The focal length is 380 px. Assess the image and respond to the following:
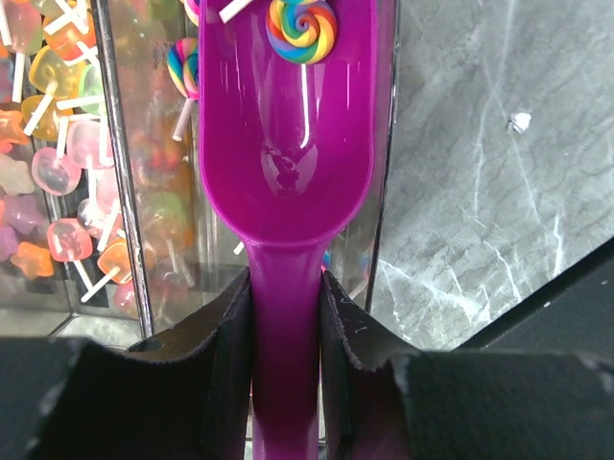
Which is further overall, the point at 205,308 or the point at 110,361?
the point at 205,308

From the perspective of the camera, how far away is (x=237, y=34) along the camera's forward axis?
5.26 inches

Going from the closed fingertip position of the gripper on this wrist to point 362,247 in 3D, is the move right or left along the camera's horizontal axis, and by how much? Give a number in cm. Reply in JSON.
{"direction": "right", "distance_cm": 3.4}

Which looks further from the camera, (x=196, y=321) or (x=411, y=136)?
(x=411, y=136)

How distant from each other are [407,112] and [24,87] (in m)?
0.166

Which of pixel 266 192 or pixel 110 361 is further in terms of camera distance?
pixel 266 192

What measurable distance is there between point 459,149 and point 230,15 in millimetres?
107

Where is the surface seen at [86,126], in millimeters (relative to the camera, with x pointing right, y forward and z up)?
(-97, 165, 47)

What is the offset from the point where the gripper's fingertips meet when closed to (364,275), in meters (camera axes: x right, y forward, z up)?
(0.036, 0.043, -0.004)

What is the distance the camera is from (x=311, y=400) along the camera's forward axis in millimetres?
123

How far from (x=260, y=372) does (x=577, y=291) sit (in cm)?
16.2

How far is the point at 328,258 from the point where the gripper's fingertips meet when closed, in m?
0.043

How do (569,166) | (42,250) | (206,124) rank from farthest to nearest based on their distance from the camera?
(42,250), (569,166), (206,124)

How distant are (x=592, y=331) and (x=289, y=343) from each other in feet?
0.551

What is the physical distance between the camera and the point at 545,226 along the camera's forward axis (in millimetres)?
174

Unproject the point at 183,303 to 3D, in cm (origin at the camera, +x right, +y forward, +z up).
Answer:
(-6.3, 19.3, -3.6)

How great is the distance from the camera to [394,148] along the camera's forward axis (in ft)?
0.548

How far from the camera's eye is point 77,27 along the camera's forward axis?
0.148 metres

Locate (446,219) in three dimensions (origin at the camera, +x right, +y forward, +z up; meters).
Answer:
(0.067, 0.178, 0.006)

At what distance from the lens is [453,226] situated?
0.178 m

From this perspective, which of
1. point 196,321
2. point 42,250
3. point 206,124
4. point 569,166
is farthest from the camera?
point 42,250

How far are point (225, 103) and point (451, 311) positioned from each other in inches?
5.90

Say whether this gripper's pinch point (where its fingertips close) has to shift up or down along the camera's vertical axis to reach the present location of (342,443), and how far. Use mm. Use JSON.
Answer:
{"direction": "down", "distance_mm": 20}

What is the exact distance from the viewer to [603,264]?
0.582 feet

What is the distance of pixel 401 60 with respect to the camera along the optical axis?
0.154m

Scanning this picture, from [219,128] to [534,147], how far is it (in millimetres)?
133

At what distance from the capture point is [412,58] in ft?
0.503
